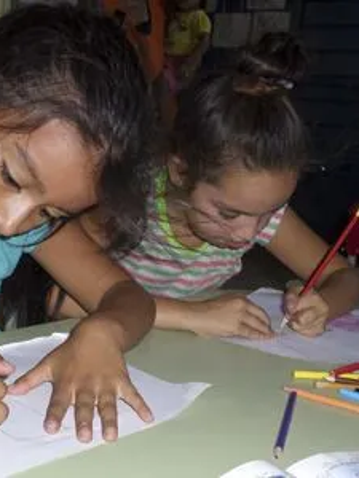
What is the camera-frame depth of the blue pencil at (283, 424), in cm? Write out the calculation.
Edges: (294, 391), (275, 458)
Actual span parallel to the image plane ≈ 6.3 cm
Apparent span = √((294 − 275)² + (458 − 391)²) = 70 px
Focal length ≈ 700 px
Depth = focal length × actual span ÷ apparent span = 700 × 6.3 ÷ 70 = 63.0 cm
